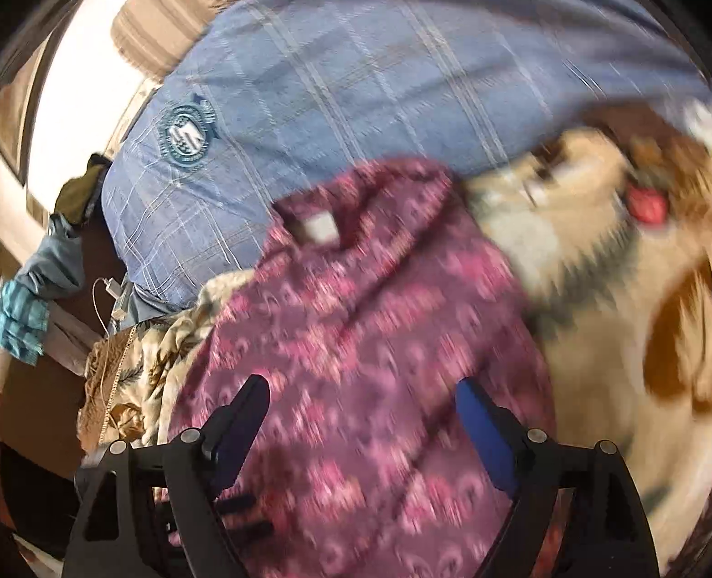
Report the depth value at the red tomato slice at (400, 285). No red tomato slice in view, so I can't say.
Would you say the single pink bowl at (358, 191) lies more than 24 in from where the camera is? I can't find the single pink bowl in this picture.
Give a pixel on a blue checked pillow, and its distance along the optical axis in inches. (353, 89), 10.5 in
